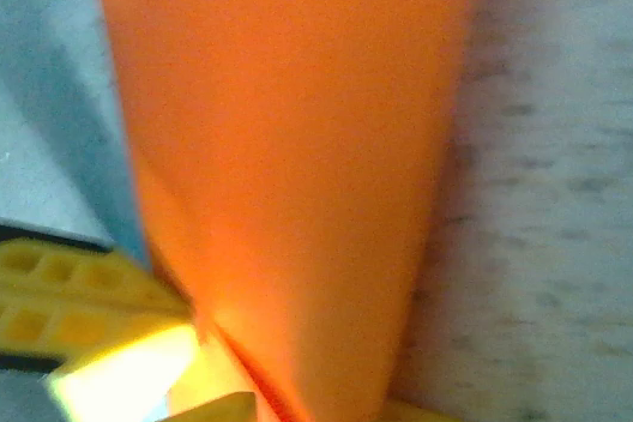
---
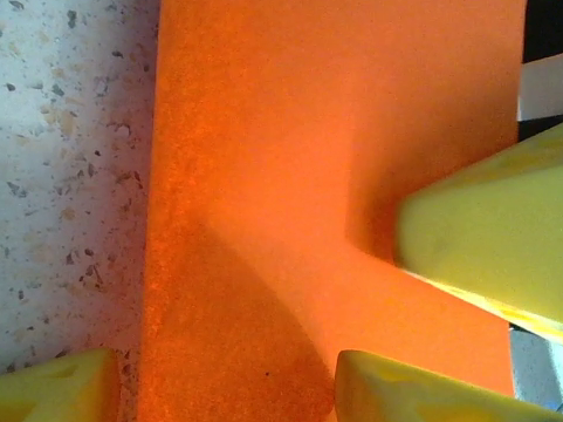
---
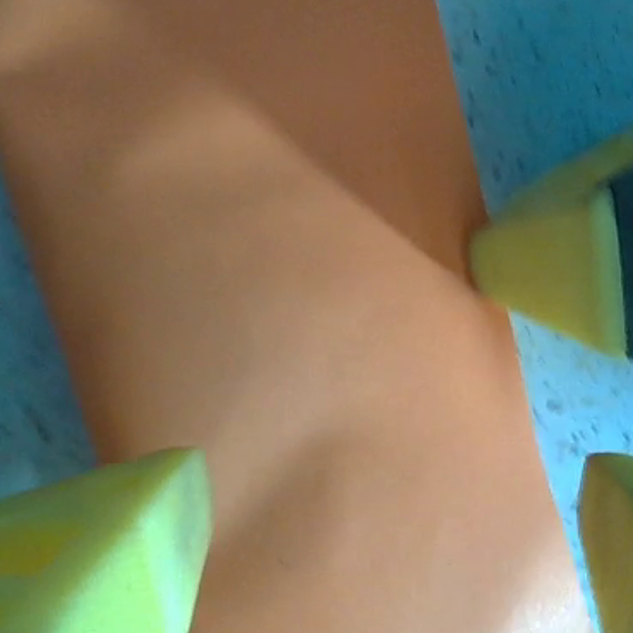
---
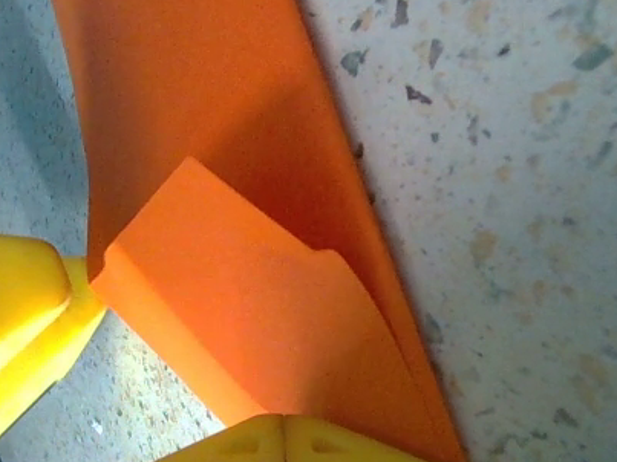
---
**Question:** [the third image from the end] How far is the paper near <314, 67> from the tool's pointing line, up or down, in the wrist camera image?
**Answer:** up 0.052 m

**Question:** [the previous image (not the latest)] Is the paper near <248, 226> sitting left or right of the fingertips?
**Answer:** left

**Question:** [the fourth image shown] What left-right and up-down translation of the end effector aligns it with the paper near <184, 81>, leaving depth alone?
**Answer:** left 0.018 m / up 0.048 m

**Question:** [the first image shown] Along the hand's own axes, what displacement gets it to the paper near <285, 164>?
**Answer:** left 0.004 m / up 0.045 m / forward 0.020 m

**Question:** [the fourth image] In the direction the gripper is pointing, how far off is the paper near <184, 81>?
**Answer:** 0.038 m

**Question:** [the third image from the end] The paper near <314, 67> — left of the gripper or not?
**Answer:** no

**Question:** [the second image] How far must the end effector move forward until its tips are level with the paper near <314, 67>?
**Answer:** 0.048 m

